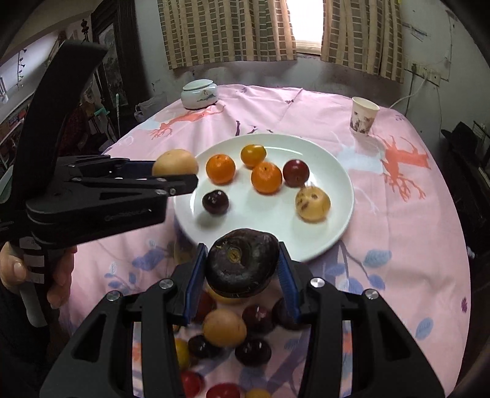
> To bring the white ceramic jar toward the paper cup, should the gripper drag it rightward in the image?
yes
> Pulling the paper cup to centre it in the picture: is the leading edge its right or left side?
left
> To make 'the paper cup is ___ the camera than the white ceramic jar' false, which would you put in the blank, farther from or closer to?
farther from
